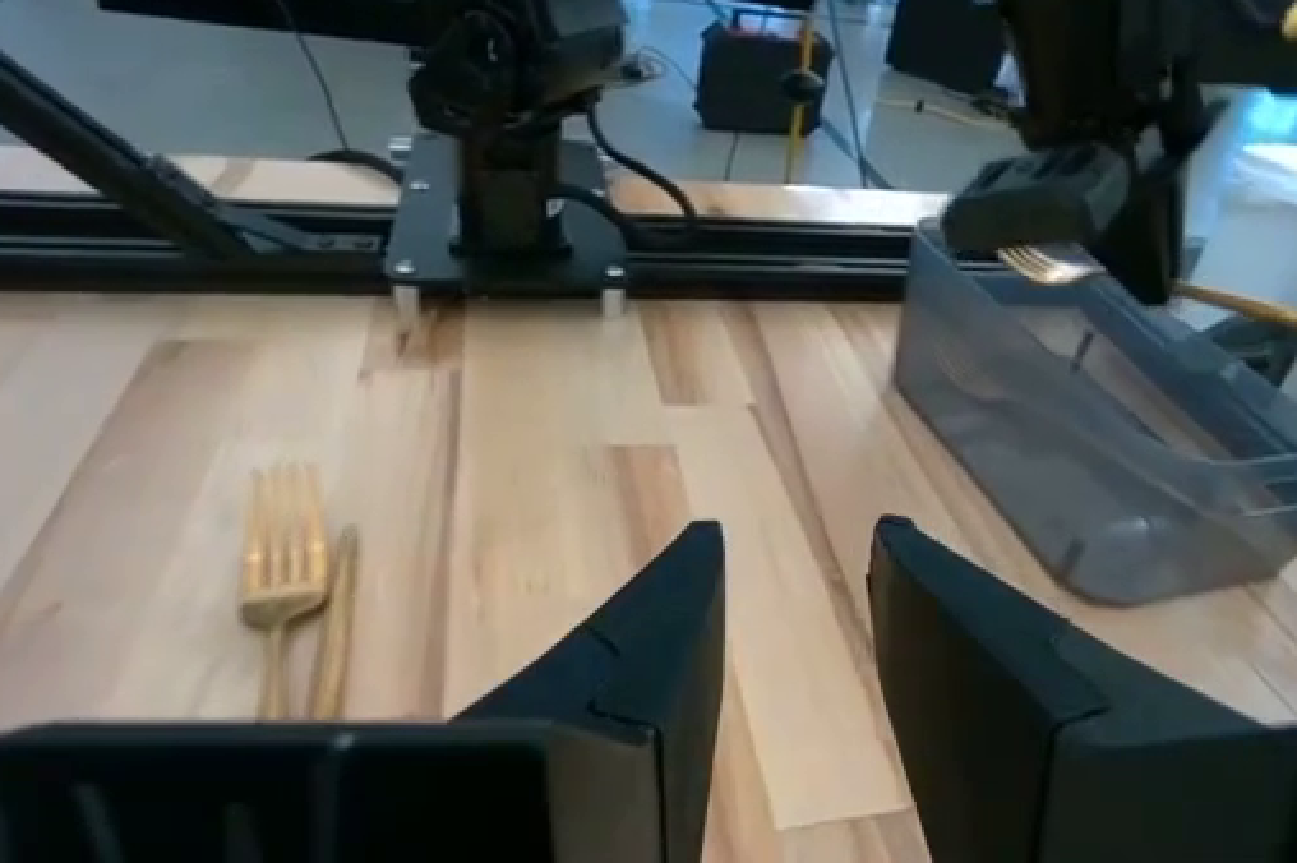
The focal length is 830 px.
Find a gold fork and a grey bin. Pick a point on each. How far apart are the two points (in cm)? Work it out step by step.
Gold fork: at (287, 552), depth ≈ 28.4 cm
Grey bin: at (1168, 478), depth ≈ 29.3 cm
Difference across the image ≈ 30.9 cm
Depth difference = 29.3 - 28.4 = 0.9 cm
Total distance = √(difference across the image² + depth difference²) = √(30.9² + 0.9²) = 30.9 cm
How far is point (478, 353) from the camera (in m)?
0.408
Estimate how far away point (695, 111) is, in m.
3.269
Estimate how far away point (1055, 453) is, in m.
0.331
